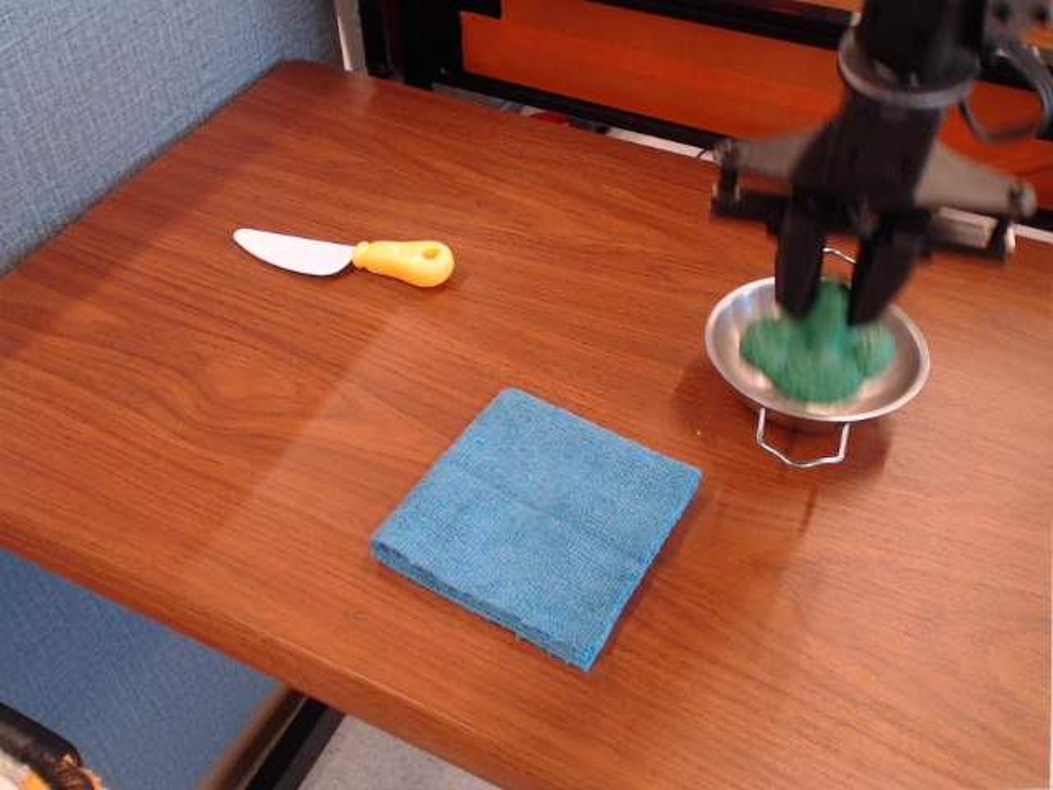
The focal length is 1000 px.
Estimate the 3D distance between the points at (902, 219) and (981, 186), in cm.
2.6
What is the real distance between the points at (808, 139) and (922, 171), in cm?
4.3
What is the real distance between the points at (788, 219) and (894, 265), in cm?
3.9
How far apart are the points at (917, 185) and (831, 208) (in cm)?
3.4
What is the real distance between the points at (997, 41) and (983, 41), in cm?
0.5
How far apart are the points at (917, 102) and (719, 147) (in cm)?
7.1
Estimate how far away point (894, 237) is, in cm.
33.4
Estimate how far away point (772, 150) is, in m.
0.336
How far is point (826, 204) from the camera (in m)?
0.345
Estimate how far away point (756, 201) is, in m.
0.347
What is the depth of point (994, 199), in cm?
31.9
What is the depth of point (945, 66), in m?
0.279
